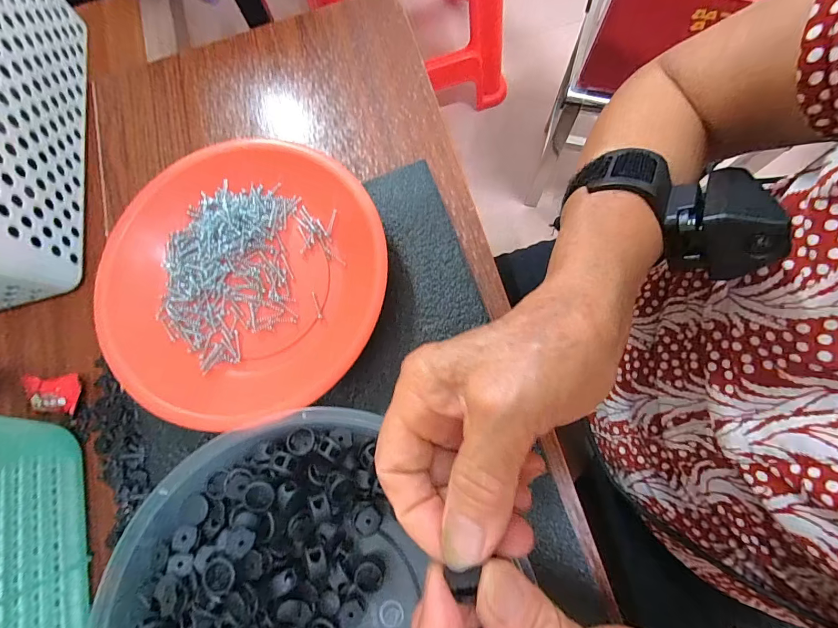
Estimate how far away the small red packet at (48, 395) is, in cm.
27.3
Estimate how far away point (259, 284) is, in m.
0.240
